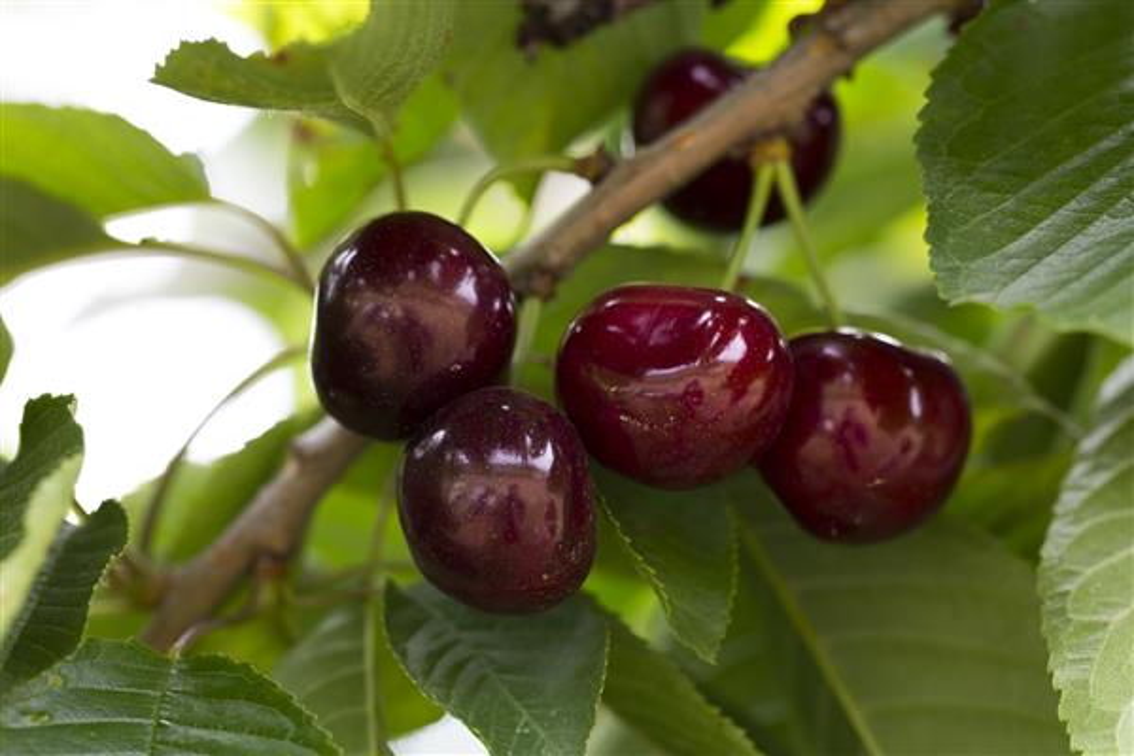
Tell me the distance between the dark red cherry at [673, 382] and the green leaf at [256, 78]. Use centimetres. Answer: Roughly 5.6 cm.
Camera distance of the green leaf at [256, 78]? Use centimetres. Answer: Estimated at 26.5 cm.
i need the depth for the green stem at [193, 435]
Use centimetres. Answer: Around 33.2 cm.
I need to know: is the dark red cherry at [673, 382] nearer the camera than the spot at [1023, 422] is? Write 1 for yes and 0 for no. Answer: 1
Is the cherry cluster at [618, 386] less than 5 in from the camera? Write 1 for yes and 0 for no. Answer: 0
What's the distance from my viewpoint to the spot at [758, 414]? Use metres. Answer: It's roughly 0.284 m from the lens.
